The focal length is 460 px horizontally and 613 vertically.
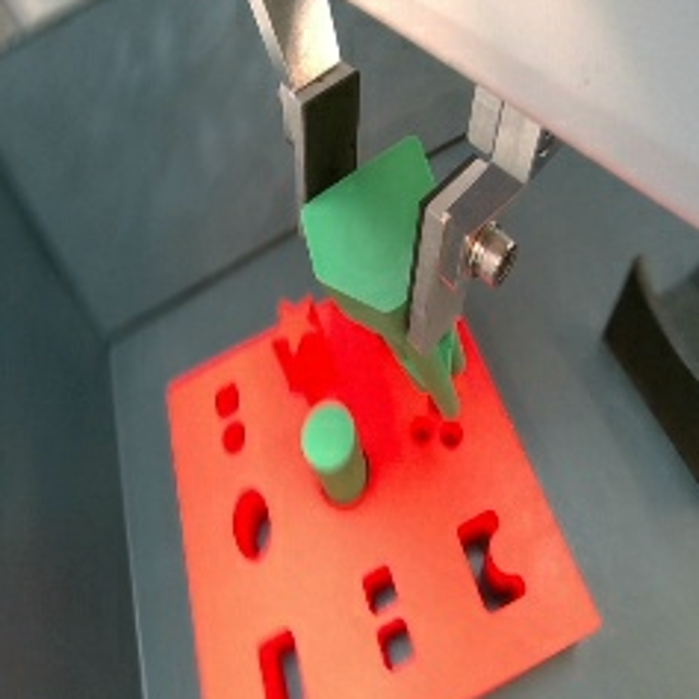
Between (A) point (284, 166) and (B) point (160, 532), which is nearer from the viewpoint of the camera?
(B) point (160, 532)

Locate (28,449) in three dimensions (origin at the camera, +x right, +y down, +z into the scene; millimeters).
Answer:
(-236, 55, 332)

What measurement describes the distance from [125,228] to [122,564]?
23.5 centimetres

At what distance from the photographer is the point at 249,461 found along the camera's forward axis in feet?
1.092

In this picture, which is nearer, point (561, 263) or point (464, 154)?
point (561, 263)

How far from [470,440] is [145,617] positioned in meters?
0.266

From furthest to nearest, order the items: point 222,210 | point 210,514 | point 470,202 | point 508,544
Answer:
point 222,210
point 210,514
point 508,544
point 470,202

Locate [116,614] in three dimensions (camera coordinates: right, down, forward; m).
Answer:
(-0.175, 0.150, 0.340)

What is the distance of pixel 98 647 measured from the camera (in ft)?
1.040

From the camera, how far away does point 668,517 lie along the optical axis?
31.5 cm

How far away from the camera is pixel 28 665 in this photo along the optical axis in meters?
0.272

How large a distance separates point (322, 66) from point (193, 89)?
350mm

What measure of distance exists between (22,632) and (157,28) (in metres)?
0.378

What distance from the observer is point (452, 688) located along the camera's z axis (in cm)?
25.6

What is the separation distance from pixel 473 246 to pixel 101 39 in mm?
440

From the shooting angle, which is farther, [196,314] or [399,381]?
[196,314]

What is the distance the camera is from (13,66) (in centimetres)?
40.6

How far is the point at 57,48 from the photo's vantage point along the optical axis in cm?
40.9

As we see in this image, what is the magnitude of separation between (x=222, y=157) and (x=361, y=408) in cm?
24.4

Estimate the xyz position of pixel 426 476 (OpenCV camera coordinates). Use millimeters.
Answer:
(51, 63, 306)

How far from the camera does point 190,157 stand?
44.2cm

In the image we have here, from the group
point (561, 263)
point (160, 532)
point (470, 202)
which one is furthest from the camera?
point (561, 263)

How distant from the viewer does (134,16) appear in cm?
41.3
